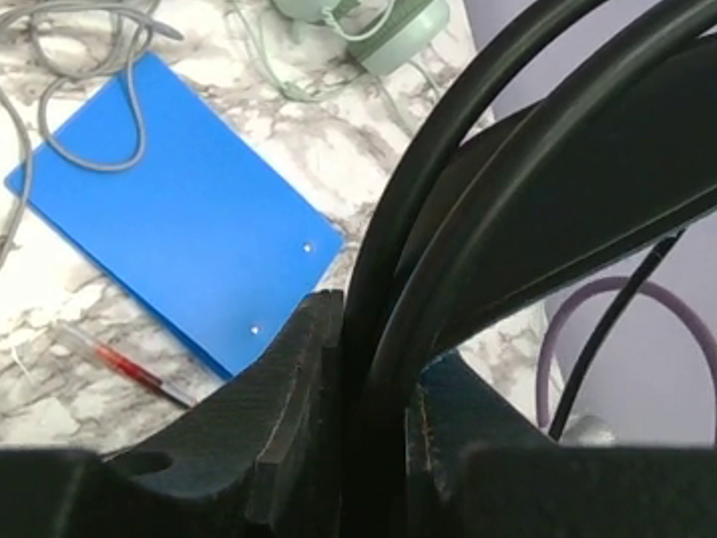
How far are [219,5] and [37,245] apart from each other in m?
0.27

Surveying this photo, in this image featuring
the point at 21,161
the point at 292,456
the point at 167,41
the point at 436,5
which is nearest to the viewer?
the point at 292,456

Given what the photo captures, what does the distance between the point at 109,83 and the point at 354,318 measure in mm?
535

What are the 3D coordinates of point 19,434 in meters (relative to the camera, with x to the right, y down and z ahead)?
(-0.214, 0.104, 0.518)

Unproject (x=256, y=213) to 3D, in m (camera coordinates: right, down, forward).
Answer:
(-0.083, -0.046, 0.646)

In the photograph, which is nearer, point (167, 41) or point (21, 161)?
point (21, 161)

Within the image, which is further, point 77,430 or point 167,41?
point 167,41

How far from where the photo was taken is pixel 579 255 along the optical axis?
100 millimetres

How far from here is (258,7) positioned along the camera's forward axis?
2.294 feet

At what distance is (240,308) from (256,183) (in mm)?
106

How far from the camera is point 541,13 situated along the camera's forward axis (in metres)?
0.11

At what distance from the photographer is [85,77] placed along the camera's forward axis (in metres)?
0.58

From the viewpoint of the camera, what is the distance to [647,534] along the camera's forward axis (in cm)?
3.2

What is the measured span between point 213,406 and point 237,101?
0.60 metres

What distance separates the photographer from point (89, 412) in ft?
1.80

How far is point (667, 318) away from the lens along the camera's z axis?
832 millimetres

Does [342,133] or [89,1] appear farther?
[342,133]

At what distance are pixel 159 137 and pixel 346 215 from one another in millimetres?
195

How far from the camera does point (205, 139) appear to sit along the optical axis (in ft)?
2.08

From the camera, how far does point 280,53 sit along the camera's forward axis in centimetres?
70.8

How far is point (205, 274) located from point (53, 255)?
0.361 feet

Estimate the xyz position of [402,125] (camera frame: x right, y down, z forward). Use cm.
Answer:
(4.6, -14.8, 80.2)

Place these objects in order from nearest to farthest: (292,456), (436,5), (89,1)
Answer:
1. (292,456)
2. (89,1)
3. (436,5)
